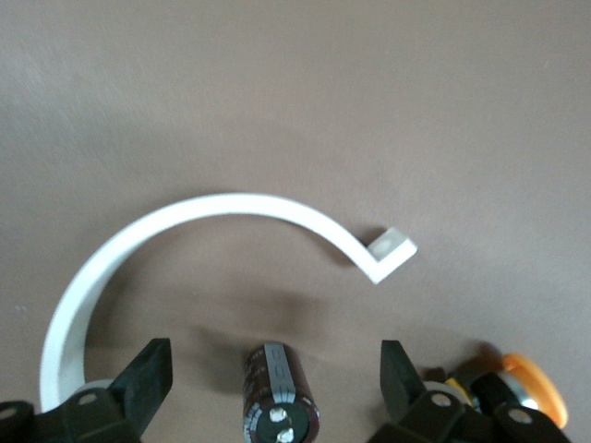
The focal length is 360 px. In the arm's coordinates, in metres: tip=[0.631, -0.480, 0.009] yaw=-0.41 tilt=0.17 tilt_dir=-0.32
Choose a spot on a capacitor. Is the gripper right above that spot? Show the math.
Capacitor: pixel (280, 398)
Going straight down, the gripper lands at: (275, 360)
Offset right in the image ~ -0.002 m
Offset up in the image ~ 0.001 m
Image right, in the arm's axes = (cos(yaw), sin(yaw)) = (cos(-0.41), sin(-0.41)) = (0.917, -0.399)
Image up, in the arm's axes = (-sin(yaw), cos(yaw)) = (0.399, 0.917)
Move = offset right * image right + offset up * image up = -0.002 * (0.917, -0.399) + 0.001 * (0.399, 0.917) = (-0.001, 0.002) m
Target = tip + move = (0.631, -0.480) + (-0.001, 0.002) = (0.630, -0.478) m
Length of the move = sqrt((-0.001)**2 + 0.002**2) = 0.002 m
Lined up (within 0.02 m)? 0.002 < 0.02, so yes
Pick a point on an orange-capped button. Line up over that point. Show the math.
Orange-capped button: pixel (528, 392)
Going straight down, the gripper lands at: (275, 360)
Offset right in the image ~ 0.123 m
Offset up in the image ~ -0.023 m
Image right, in the arm's axes = (cos(yaw), sin(yaw)) = (cos(-0.41), sin(-0.41)) = (0.917, -0.399)
Image up, in the arm's axes = (-sin(yaw), cos(yaw)) = (0.399, 0.917)
Move = offset right * image right + offset up * image up = 0.123 * (0.917, -0.399) + (-0.023) * (0.399, 0.917) = (0.104, -0.070) m
Target = tip + move = (0.631, -0.480) + (0.104, -0.070) = (0.735, -0.550) m
Length of the move = sqrt(0.104**2 + (-0.070)**2) = 0.125 m
Lined up already (within 0.02 m)? 0.125 >= 0.02, so no
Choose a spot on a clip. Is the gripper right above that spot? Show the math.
Clip: pixel (176, 215)
Going straight down, the gripper lands at: (275, 360)
Offset right in the image ~ -0.038 m
Offset up in the image ~ 0.068 m
Image right, in the arm's axes = (cos(yaw), sin(yaw)) = (cos(-0.41), sin(-0.41)) = (0.917, -0.399)
Image up, in the arm's axes = (-sin(yaw), cos(yaw)) = (0.399, 0.917)
Move = offset right * image right + offset up * image up = -0.038 * (0.917, -0.399) + 0.068 * (0.399, 0.917) = (-0.008, 0.078) m
Target = tip + move = (0.631, -0.480) + (-0.008, 0.078) = (0.623, -0.402) m
Length of the move = sqrt((-0.008)**2 + 0.078**2) = 0.078 m
Lined up (within 0.02 m)? 0.078 >= 0.02, so no
